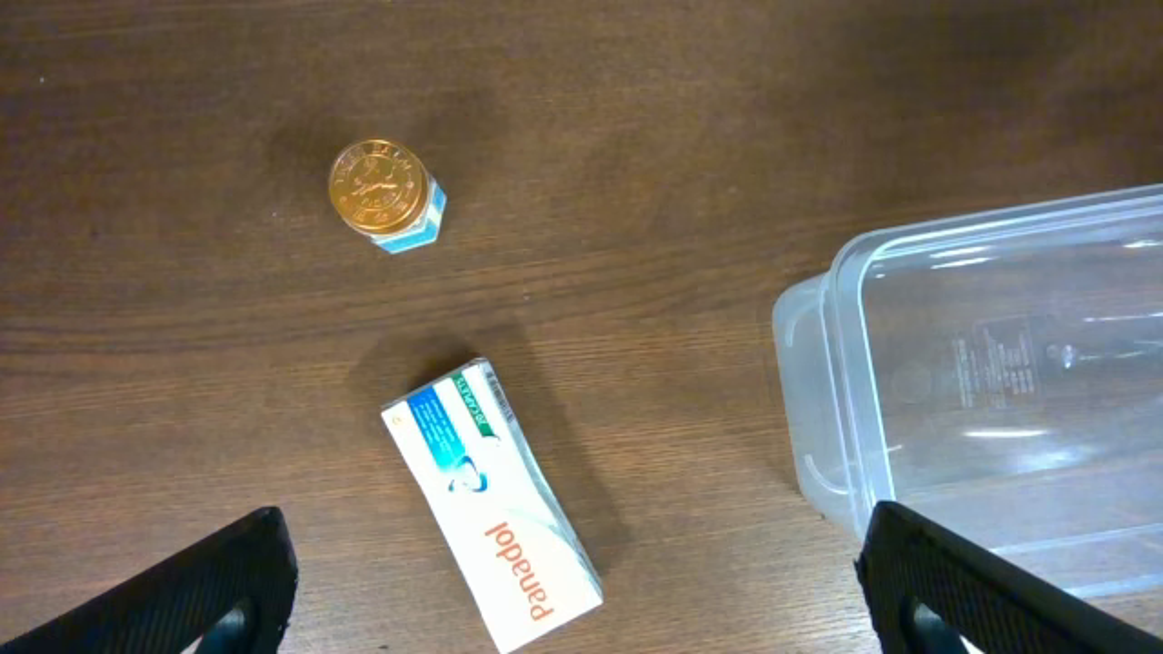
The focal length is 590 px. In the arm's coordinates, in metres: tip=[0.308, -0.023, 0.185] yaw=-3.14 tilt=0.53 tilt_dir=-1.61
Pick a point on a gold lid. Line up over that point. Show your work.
Gold lid: pixel (377, 182)
Spot straight below the gripper: (571, 425)
Error right in the image: about -0.081 m
Error up in the image: about 0.102 m
Image right, in the arm's axes = (cos(yaw), sin(yaw)) = (cos(-3.14), sin(-3.14)) = (-1.000, -0.002)
Image up, in the arm's axes = (-sin(yaw), cos(yaw)) = (0.002, -1.000)
Move = error right * image right + error up * image up = -0.081 * (-1.000, -0.002) + 0.102 * (0.002, -1.000) = (0.081, -0.102) m
Target = tip + move = (0.308, -0.023) + (0.081, -0.102) = (0.389, -0.125) m
Distance to move = sqrt(0.081^2 + (-0.102)^2) = 0.130 m
Lined up to begin with (within 0.02 m)? 0.130 >= 0.02, so no
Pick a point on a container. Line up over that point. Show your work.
Container: pixel (971, 336)
Spot straight below the gripper: (571, 425)
Error right in the image: about 0.203 m
Error up in the image: about 0.046 m
Image right, in the arm's axes = (cos(yaw), sin(yaw)) = (cos(-3.14), sin(-3.14)) = (-1.000, -0.002)
Image up, in the arm's axes = (-sin(yaw), cos(yaw)) = (0.002, -1.000)
Move = error right * image right + error up * image up = 0.203 * (-1.000, -0.002) + 0.046 * (0.002, -1.000) = (-0.203, -0.046) m
Target = tip + move = (0.308, -0.023) + (-0.203, -0.046) = (0.105, -0.069) m
Distance to move = sqrt((-0.203)^2 + (-0.046)^2) = 0.208 m
Lined up to begin with (within 0.02 m)? 0.208 >= 0.02, so no
